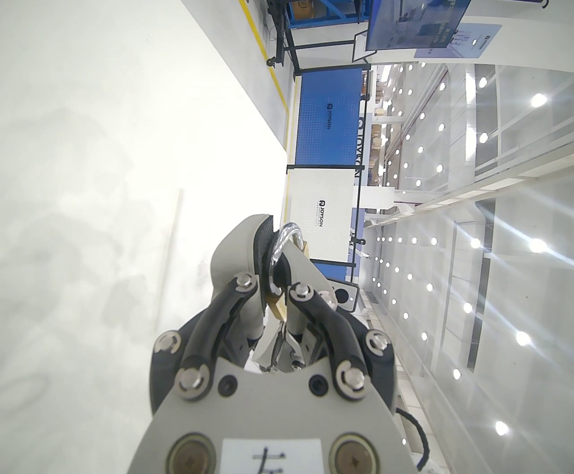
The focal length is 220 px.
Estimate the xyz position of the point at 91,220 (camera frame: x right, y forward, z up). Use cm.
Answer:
(-16.7, 18.3, 1.5)

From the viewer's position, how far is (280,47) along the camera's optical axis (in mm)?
2176

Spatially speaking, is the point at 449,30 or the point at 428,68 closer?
the point at 449,30

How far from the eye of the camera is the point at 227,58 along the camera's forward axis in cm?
150.3

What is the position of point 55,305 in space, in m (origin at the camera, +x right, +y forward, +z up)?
(-0.183, 0.163, -0.056)

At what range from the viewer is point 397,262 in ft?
21.535

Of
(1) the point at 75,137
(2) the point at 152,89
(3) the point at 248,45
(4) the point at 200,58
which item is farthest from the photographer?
(3) the point at 248,45

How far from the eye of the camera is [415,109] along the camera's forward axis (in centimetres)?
561.0

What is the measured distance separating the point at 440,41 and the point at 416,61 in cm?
78.3

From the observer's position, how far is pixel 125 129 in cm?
20.0

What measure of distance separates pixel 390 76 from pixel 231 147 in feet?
25.862

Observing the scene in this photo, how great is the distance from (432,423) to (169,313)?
22.899 feet

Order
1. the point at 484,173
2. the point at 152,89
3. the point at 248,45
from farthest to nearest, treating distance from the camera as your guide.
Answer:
1. the point at 484,173
2. the point at 248,45
3. the point at 152,89

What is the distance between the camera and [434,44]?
208.2 cm

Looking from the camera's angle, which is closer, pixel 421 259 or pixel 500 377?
pixel 500 377

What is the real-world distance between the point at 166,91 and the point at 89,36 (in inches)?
3.51

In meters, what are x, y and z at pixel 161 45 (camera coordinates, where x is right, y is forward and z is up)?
(-0.129, 0.219, 0.209)

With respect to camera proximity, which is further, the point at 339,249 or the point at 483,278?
the point at 483,278

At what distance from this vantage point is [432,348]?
4.998m

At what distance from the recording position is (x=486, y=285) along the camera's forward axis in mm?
4055

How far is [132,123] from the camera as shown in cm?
20.6

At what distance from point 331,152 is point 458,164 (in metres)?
3.471

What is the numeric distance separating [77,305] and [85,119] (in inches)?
6.25
